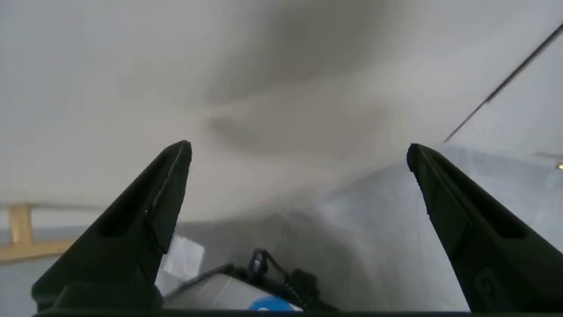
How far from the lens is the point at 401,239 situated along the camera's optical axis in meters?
0.609

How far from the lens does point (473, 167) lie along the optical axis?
1.825 feet

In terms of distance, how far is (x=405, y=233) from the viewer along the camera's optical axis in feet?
1.996

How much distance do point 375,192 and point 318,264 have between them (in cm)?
20.9

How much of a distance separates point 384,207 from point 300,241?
20.9 centimetres

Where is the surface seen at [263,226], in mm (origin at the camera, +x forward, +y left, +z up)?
(719, 41, -173)

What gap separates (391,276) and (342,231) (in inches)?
5.34

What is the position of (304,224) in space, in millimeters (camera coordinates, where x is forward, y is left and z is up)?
(687, -59, -161)

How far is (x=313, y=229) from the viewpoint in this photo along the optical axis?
67.8 cm

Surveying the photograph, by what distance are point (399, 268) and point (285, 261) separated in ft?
0.831

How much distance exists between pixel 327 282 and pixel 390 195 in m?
0.240

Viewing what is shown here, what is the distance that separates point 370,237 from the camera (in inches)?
24.87

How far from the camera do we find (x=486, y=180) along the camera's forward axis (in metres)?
0.548

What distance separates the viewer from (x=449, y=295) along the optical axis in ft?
1.857

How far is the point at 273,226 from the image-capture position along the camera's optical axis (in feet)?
2.330

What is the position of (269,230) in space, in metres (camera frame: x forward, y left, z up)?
(0.712, 0.026, -0.180)

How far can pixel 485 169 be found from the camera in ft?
1.804

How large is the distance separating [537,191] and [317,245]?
0.433 metres
